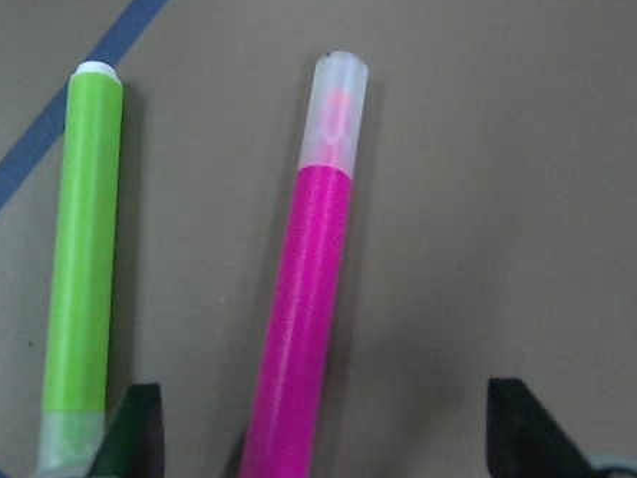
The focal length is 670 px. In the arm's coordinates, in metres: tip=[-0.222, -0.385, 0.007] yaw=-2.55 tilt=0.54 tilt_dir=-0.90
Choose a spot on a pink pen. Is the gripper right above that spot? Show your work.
Pink pen: at (300, 339)
Spot straight below the gripper: (321, 409)
Gap right in the image ≈ -0.005 m
Gap up in the image ≈ 0.016 m
Image right, in the arm's axes = (cos(yaw), sin(yaw)) = (cos(-2.55), sin(-2.55)) = (-0.830, -0.558)
Image up, in the arm's axes = (-sin(yaw), cos(yaw)) = (0.558, -0.830)
Move = gap right × image right + gap up × image up = -0.005 × (-0.830, -0.558) + 0.016 × (0.558, -0.830) = (0.013, -0.010) m
Target = tip + move = (-0.222, -0.385) + (0.013, -0.010) = (-0.209, -0.395) m
Length of the move = √(0.013² + (-0.010)²) = 0.016 m
Lined up (within 0.02 m)? 0.016 < 0.02, so yes
